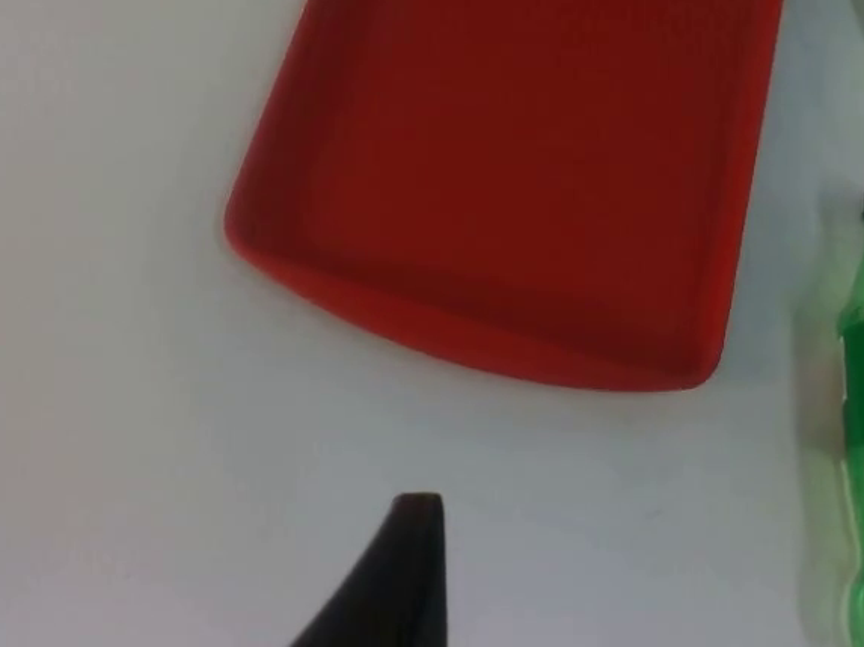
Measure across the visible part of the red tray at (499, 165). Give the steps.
True span ≈ 26.1 cm
Edge pixels: (276, 85), (750, 167)
Span in the image = √((750 − 276)² + (167 − 85)²) = 481 px
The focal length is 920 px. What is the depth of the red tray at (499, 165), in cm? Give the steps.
Depth = focal length × true span / span in the image = 920 × 26.1 / 481 = 49.9 cm
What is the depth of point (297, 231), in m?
0.460
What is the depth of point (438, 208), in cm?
48.0
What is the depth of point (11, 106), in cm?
46.6
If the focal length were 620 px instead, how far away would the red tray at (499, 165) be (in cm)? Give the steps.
Depth = focal length × true span / span in the image = 620 × 26.1 / 481 = 33.6 cm
